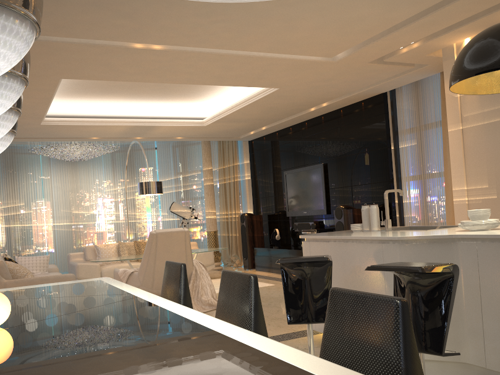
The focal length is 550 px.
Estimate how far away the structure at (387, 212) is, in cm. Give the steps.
Edge pixels: (390, 189), (390, 229)
Actual size ≈ 30.4 cm
Size in the image = 229 - 189 = 40 px
Distance from the camera = focal length * actual size / size in the image = 550 * 30.4 / 40 = 418.0 cm
